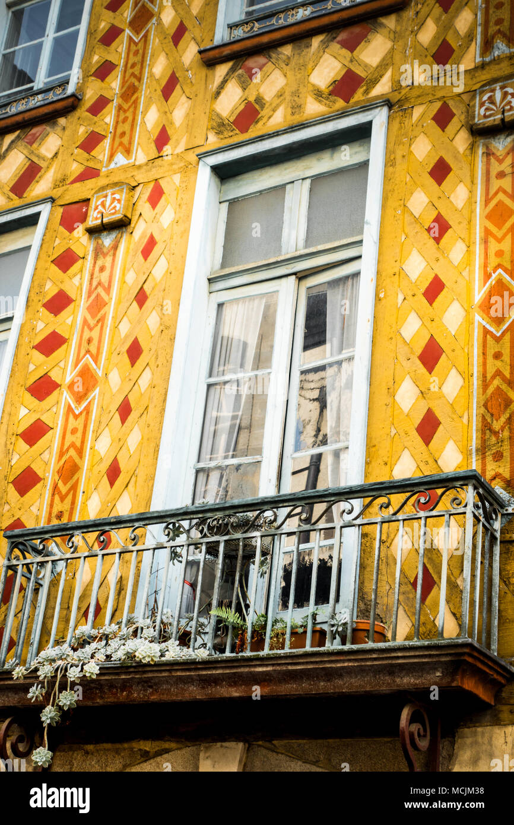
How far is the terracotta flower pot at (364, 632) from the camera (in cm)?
639.5
